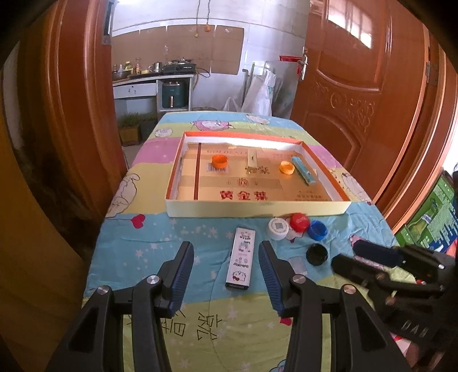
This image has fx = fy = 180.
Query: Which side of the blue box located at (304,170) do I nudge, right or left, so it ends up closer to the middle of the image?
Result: right
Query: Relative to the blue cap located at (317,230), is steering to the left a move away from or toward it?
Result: away from
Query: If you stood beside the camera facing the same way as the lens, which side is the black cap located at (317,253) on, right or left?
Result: right
